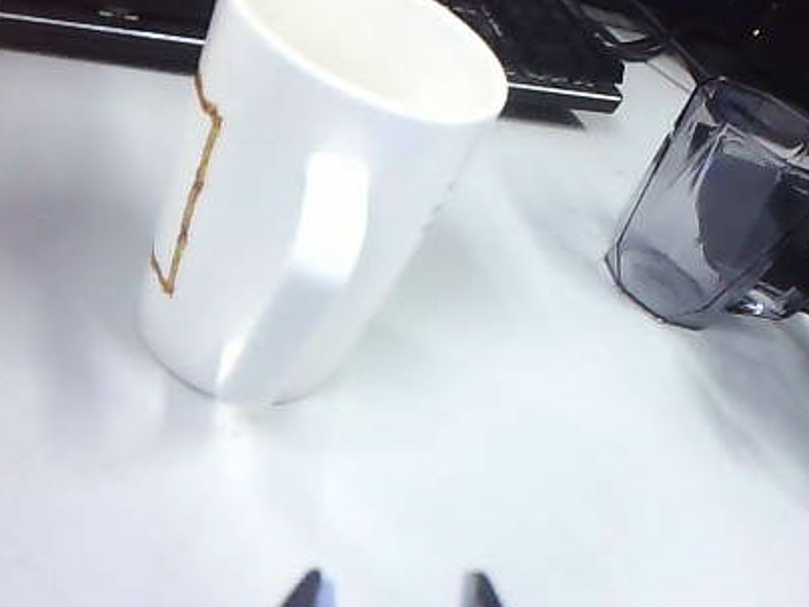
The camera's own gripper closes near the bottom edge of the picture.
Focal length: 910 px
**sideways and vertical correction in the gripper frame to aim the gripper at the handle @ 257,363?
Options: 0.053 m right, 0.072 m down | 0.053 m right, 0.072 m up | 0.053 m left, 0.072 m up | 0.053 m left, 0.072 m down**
0.053 m left, 0.072 m down

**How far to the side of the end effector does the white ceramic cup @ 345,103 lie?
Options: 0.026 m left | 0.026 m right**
0.026 m left

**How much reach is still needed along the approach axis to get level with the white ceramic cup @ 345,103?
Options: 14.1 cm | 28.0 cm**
14.1 cm

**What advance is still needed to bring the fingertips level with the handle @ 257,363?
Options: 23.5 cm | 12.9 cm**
12.9 cm

